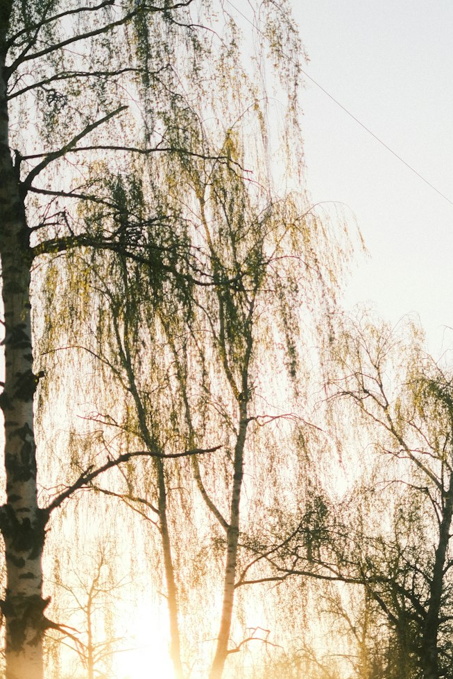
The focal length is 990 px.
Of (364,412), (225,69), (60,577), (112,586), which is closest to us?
(225,69)

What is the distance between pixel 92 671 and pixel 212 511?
45.8ft

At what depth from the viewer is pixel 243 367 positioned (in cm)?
950

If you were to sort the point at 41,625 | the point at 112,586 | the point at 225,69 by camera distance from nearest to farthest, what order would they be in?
the point at 41,625, the point at 225,69, the point at 112,586

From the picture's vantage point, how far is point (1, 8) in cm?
732

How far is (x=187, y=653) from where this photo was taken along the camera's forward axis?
48.5 feet

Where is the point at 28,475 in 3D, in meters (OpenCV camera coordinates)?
(-1.37, 0.94, 6.88)

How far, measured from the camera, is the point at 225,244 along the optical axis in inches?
336

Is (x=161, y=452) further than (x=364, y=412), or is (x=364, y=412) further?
(x=364, y=412)

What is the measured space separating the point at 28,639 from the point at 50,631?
716 cm

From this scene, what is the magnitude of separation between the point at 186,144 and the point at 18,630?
3.70 meters

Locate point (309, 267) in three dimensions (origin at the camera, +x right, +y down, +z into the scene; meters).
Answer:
(0.85, -0.75, 10.19)

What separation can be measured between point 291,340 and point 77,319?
6.70 ft

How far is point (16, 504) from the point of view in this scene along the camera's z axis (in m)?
6.80

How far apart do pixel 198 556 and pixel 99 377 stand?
721 centimetres

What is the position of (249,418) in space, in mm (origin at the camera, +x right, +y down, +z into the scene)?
(296, 1016, 12795)

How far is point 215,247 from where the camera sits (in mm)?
8308

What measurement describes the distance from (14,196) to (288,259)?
12.0 feet

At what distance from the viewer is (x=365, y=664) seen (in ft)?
70.7

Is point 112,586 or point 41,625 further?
point 112,586

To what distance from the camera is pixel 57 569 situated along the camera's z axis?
13.0 m

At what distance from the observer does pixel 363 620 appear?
19722 mm

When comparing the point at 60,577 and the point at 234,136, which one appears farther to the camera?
the point at 60,577
